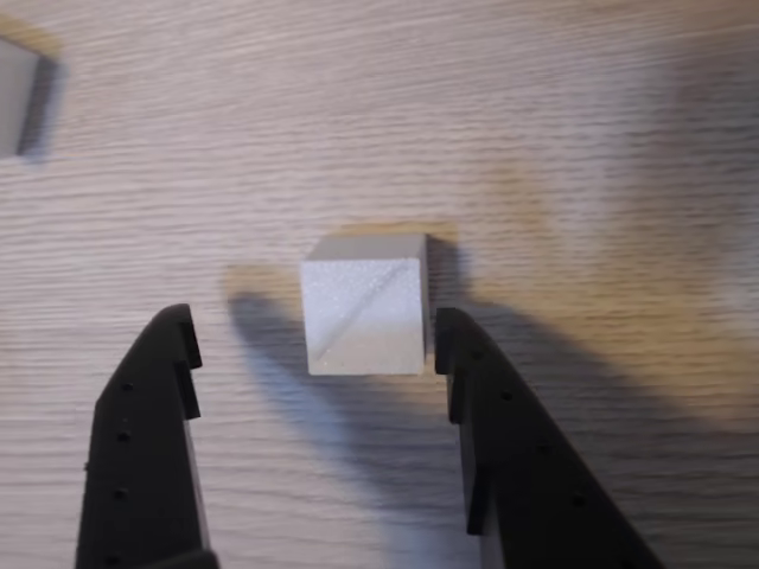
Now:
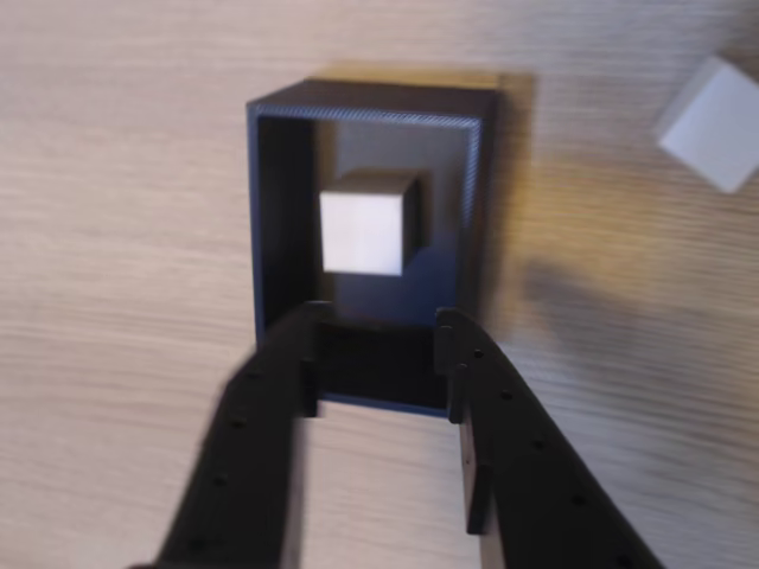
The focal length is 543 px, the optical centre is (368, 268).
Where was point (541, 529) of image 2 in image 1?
on the gripper
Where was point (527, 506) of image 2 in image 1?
on the gripper
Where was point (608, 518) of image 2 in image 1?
on the gripper
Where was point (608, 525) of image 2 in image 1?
on the gripper
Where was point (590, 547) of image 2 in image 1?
on the gripper
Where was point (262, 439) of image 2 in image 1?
on the gripper
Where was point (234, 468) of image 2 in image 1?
on the gripper
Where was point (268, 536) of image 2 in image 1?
on the gripper
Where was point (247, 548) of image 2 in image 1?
on the gripper
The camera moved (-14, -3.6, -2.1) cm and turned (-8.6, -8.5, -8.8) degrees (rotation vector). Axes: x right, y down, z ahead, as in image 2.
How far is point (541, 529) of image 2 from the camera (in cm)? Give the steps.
In image 1: it moves with the camera, so can't triangulate
Depth by eye ≈ 6.5 cm
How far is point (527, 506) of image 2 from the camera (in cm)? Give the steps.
In image 1: it moves with the camera, so can't triangulate
Depth by eye ≈ 6.9 cm
